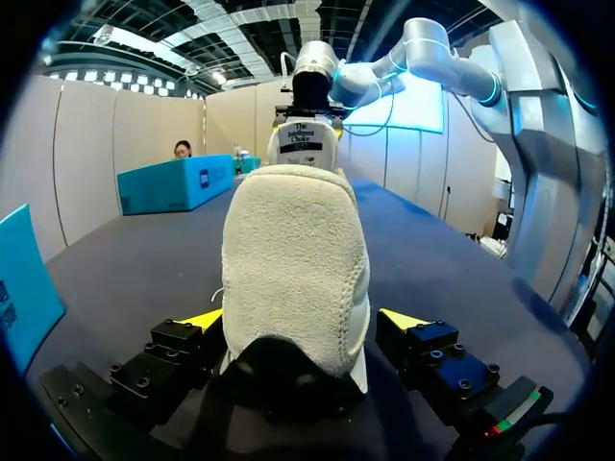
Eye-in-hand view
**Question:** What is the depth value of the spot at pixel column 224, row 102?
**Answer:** Roughly 218.4 cm.

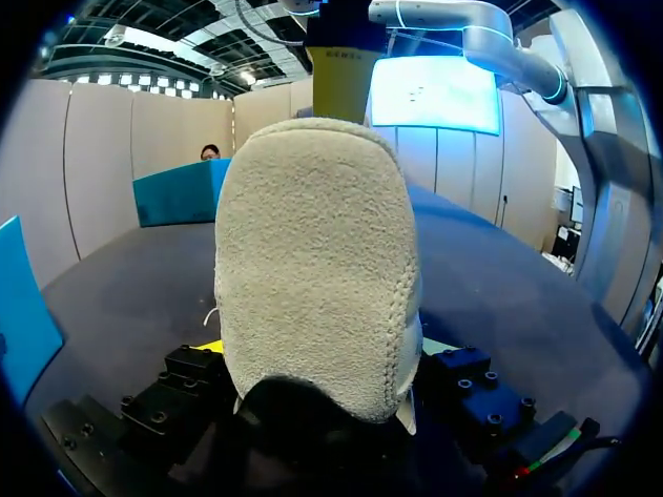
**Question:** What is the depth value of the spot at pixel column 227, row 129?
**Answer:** Roughly 237.2 cm.

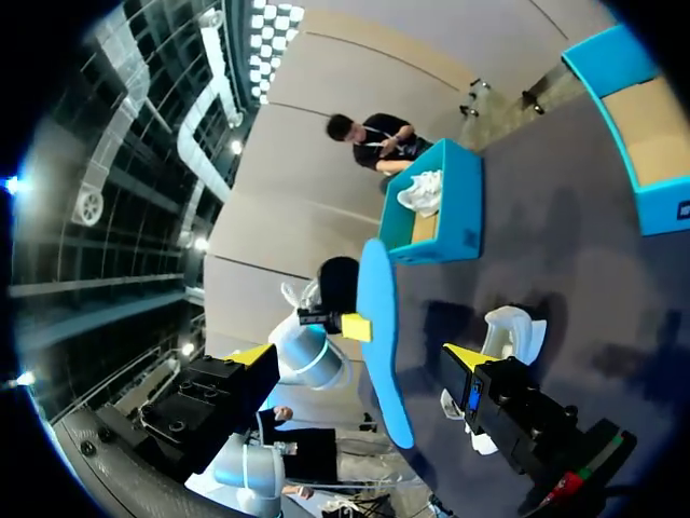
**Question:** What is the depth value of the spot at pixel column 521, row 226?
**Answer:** Roughly 39.7 cm.

